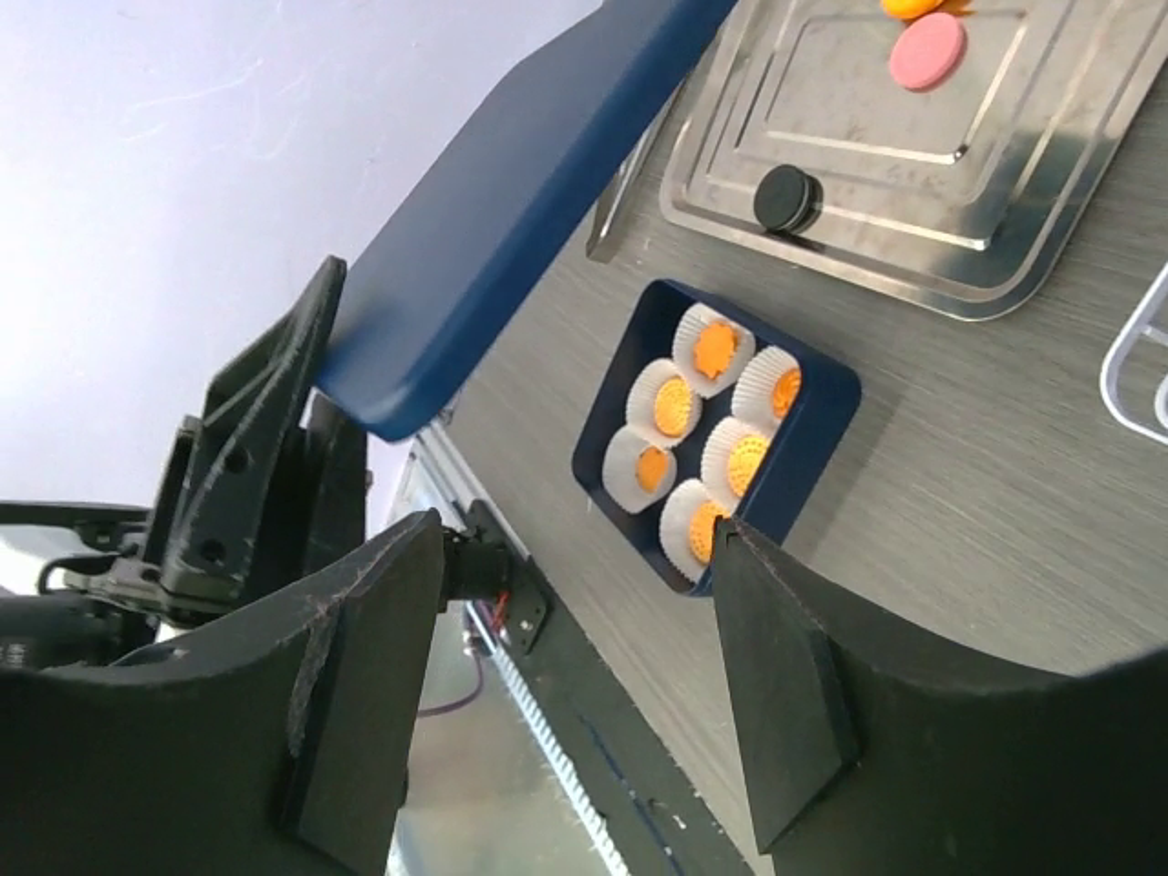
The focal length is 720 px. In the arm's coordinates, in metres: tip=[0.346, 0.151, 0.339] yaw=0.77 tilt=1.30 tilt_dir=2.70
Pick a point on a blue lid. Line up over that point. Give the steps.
Blue lid: pixel (457, 260)
Where the gripper would land: (1101, 582)
Error right in the picture ≈ -0.051 m
Error up in the picture ≈ 0.080 m
Picture right, in the arm's axes = (cos(yaw), sin(yaw)) = (cos(0.77), sin(0.77)) = (0.718, 0.696)
Picture up, in the arm's axes = (-sin(yaw), cos(yaw)) = (-0.696, 0.718)
Move = error right * picture right + error up * picture up = -0.051 * (0.718, 0.696) + 0.080 * (-0.696, 0.718) = (-0.092, 0.022) m
Goal = tip + move = (0.346, 0.151) + (-0.092, 0.022) = (0.254, 0.173) m
Length of the move = sqrt((-0.092)^2 + 0.022^2) = 0.095 m
Lined up before the move (within 0.02 m)? 0.095 >= 0.02, so no
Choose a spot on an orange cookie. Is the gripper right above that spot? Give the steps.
Orange cookie: pixel (736, 466)
Where the gripper would land: (1101, 582)
Error right in the picture ≈ -0.212 m
Error up in the picture ≈ 0.091 m
Picture right, in the arm's axes = (cos(yaw), sin(yaw)) = (cos(0.77), sin(0.77)) = (0.718, 0.696)
Picture up, in the arm's axes = (-sin(yaw), cos(yaw)) = (-0.696, 0.718)
Move = error right * picture right + error up * picture up = -0.212 * (0.718, 0.696) + 0.091 * (-0.696, 0.718) = (-0.216, -0.082) m
Goal = tip + move = (0.346, 0.151) + (-0.216, -0.082) = (0.130, 0.069) m
Length of the move = sqrt((-0.216)^2 + (-0.082)^2) = 0.231 m
Lined up (within 0.02 m)? 0.231 >= 0.02, so no
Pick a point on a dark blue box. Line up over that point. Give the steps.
Dark blue box: pixel (809, 437)
Where the gripper would land: (1101, 582)
Error right in the picture ≈ -0.136 m
Error up in the picture ≈ 0.094 m
Picture right, in the arm's axes = (cos(yaw), sin(yaw)) = (cos(0.77), sin(0.77)) = (0.718, 0.696)
Picture up, in the arm's axes = (-sin(yaw), cos(yaw)) = (-0.696, 0.718)
Move = error right * picture right + error up * picture up = -0.136 * (0.718, 0.696) + 0.094 * (-0.696, 0.718) = (-0.163, -0.027) m
Goal = tip + move = (0.346, 0.151) + (-0.163, -0.027) = (0.183, 0.124) m
Length of the move = sqrt((-0.163)^2 + (-0.027)^2) = 0.165 m
Lined up before the move (within 0.02 m)? 0.165 >= 0.02, so no
